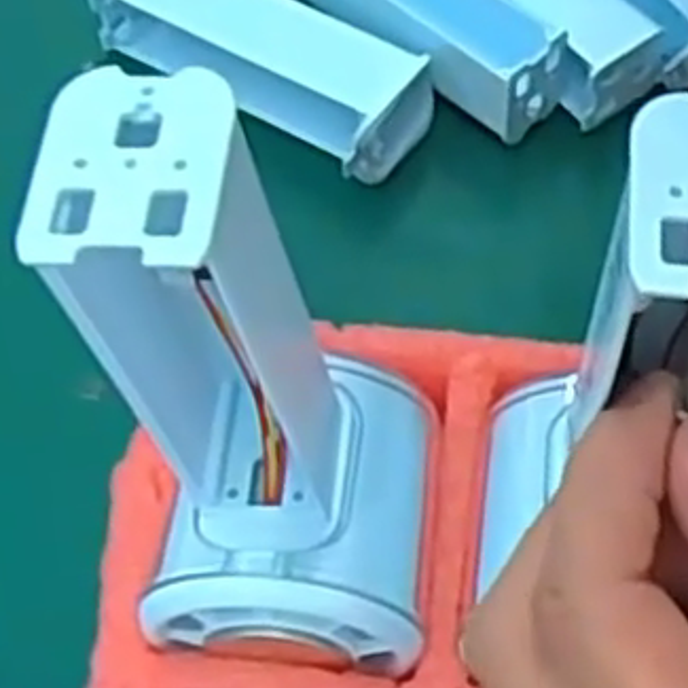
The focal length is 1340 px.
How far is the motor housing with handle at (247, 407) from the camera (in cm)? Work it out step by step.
Edges: (136, 77), (332, 661)
Real size ≈ 11.0 cm
Size in pixels = √((332 - 136)² + (661 - 77)²) = 616 px
Depth = focal length · real size / size in pixels = 1340 · 11.0 / 616 = 23.9 cm
